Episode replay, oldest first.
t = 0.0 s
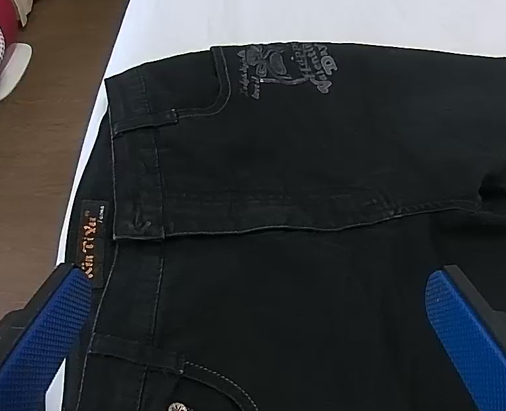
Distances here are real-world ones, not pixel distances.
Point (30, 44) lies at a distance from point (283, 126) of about one hundred forty-six centimetres.
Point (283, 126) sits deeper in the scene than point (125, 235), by seven centimetres.
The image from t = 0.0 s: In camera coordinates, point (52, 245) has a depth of ninety-seven centimetres.
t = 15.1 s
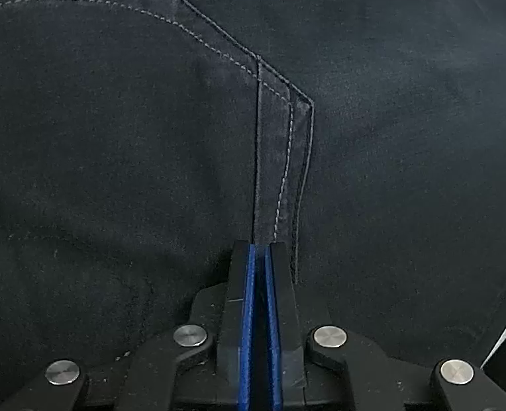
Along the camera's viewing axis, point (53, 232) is ten centimetres out.
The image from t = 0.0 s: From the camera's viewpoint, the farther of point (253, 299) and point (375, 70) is point (375, 70).
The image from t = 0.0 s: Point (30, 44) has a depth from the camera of one hundred thirty-seven centimetres.
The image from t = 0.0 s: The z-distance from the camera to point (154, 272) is twenty-seven centimetres.
